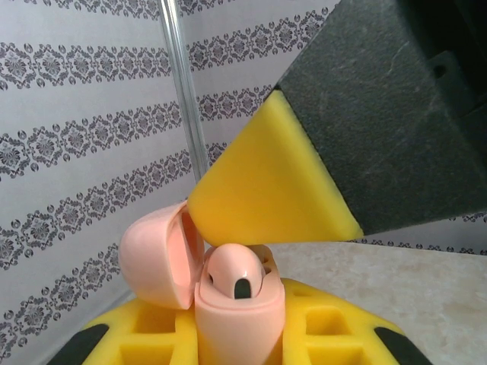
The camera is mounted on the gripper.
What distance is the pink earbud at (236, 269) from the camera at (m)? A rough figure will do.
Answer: Around 0.06 m.
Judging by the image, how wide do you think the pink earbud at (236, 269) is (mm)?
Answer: Somewhere near 13 mm.
